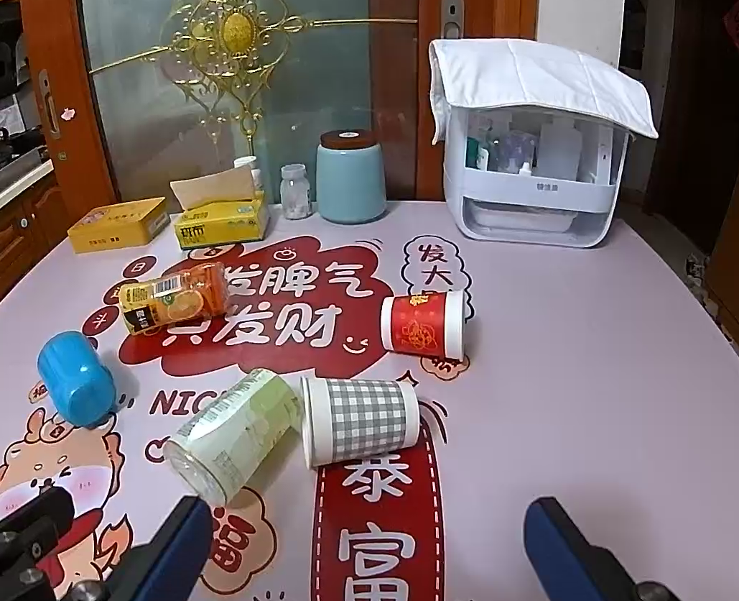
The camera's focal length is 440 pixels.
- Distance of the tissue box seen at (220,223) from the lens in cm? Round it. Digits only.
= 63
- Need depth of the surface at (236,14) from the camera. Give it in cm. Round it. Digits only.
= 61
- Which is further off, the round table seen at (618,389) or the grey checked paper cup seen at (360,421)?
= round table
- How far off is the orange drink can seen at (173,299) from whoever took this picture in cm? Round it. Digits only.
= 46
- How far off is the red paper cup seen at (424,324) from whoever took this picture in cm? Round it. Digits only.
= 40
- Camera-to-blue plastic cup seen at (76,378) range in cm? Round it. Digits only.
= 35
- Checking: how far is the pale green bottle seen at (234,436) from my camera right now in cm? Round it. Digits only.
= 29
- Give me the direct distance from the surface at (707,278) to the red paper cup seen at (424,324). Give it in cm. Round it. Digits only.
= 213
